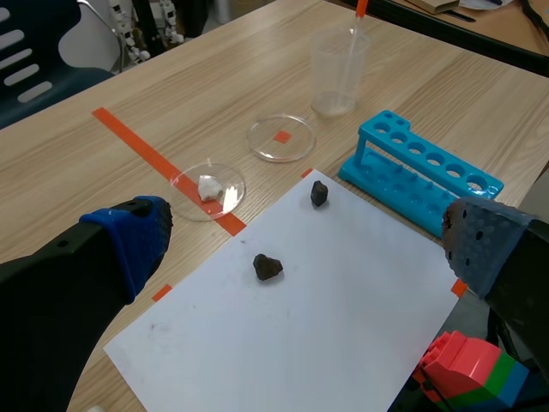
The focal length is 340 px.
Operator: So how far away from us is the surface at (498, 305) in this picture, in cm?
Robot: approximately 8.8 centimetres
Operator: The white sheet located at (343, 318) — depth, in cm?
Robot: approximately 31.2 centimetres
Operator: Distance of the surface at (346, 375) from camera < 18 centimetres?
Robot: no
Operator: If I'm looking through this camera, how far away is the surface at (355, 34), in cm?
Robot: approximately 44.3 centimetres
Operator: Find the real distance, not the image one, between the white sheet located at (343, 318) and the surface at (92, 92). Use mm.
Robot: approximately 519 millimetres
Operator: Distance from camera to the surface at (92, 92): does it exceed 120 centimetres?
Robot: no
